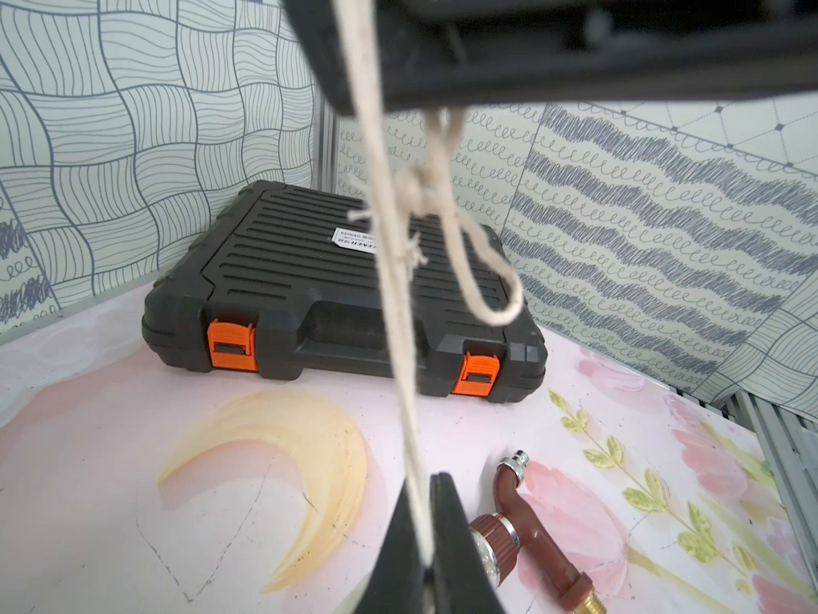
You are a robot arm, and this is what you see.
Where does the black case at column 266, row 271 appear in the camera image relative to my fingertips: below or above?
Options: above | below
above
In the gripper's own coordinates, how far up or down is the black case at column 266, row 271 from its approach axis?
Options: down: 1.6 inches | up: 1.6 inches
down: 1.6 inches
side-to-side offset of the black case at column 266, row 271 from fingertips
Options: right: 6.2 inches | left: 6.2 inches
left: 6.2 inches
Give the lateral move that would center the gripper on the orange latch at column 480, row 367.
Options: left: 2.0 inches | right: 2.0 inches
right: 2.0 inches
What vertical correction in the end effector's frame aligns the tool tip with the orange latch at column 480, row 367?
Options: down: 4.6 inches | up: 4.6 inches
down: 4.6 inches
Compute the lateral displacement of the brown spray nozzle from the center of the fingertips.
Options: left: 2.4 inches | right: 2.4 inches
right: 2.4 inches
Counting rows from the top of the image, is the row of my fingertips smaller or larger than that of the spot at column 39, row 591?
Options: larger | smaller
smaller
